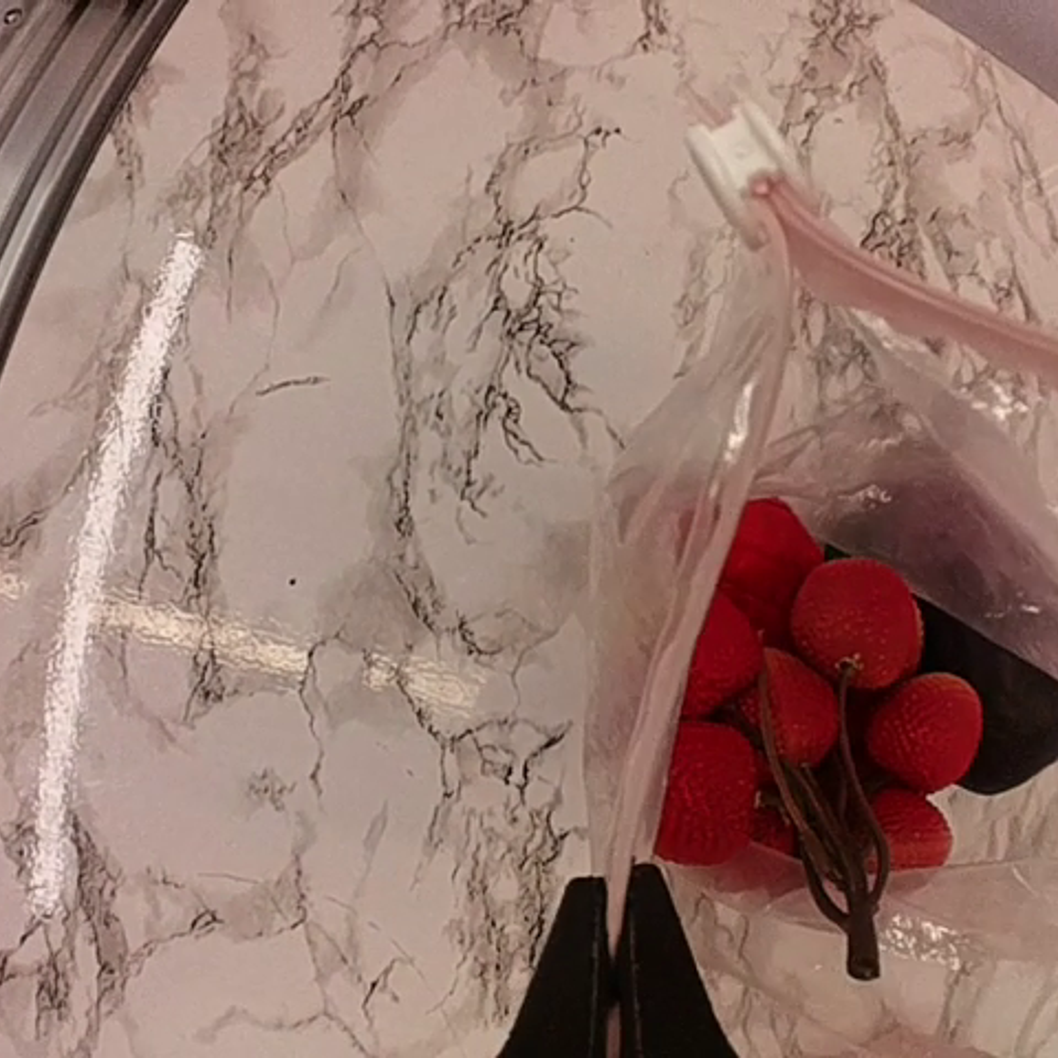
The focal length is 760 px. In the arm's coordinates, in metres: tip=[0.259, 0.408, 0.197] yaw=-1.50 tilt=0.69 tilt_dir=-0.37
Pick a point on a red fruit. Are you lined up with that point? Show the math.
Red fruit: at (924, 732)
Spot straight below the gripper: (425, 743)
Gap right in the picture ≈ 0.128 m
Gap up in the picture ≈ 0.007 m
Picture right, in the arm's axes = (cos(yaw), sin(yaw)) = (cos(-1.50), sin(-1.50)) = (0.071, -0.997)
Picture up, in the arm's axes = (-sin(yaw), cos(yaw)) = (0.997, 0.071)
Move = gap right × picture right + gap up × picture up = 0.128 × (0.071, -0.997) + 0.007 × (0.997, 0.071) = (0.016, -0.127) m
Goal = tip + move = (0.259, 0.408) + (0.016, -0.127) = (0.275, 0.281) m
Length of the move = √(0.016² + (-0.127)²) = 0.128 m
Lined up (within 0.02 m)? 0.128 ≥ 0.02, so no
